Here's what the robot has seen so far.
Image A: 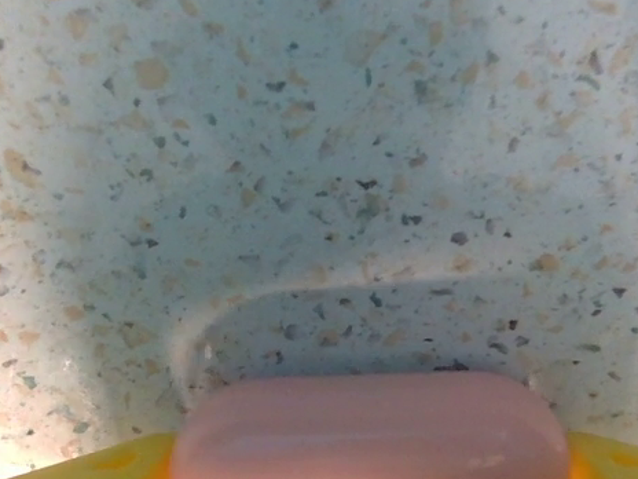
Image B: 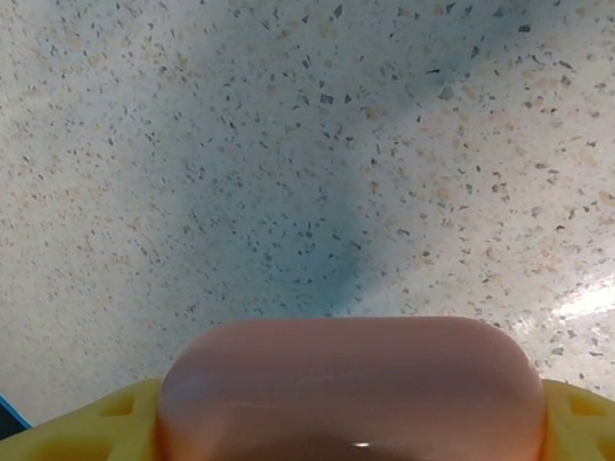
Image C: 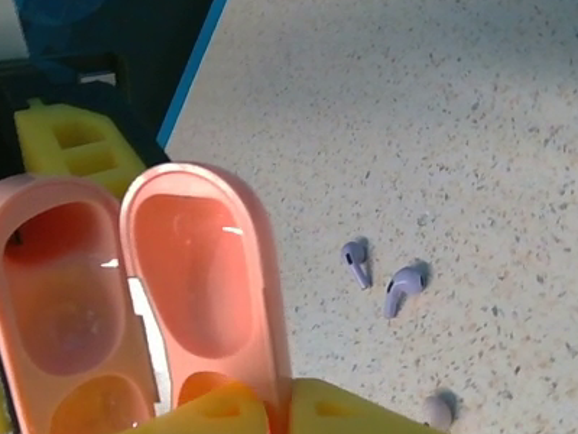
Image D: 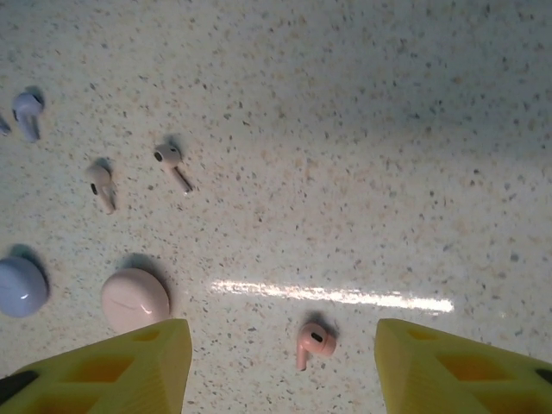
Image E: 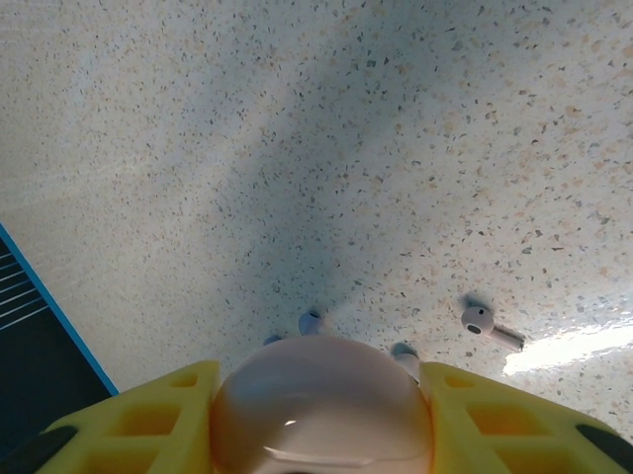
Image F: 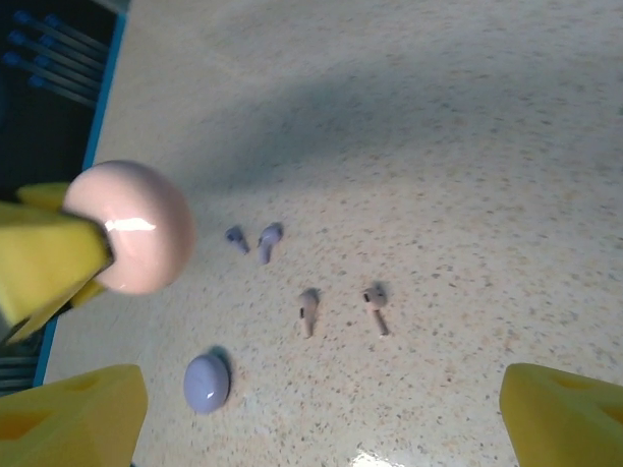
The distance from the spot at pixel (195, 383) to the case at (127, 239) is 25.0 centimeters.
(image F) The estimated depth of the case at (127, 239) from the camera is 13.2 centimeters.
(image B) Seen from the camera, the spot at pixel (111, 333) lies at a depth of 36.4 centimeters.
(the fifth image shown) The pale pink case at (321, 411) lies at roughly 7.3 centimeters from the camera.
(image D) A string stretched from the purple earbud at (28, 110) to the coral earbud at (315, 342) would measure 23.9 centimeters.
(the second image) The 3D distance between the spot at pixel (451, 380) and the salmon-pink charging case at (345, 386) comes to 1.4 centimeters.
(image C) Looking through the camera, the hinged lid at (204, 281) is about 8.5 centimeters away.
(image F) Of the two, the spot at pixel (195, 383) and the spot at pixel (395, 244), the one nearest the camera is the spot at pixel (395, 244).
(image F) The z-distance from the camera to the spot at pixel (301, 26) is 38.1 centimeters.
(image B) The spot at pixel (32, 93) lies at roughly 26.0 centimeters from the camera.
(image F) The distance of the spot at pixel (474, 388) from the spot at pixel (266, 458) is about 17.4 centimeters.
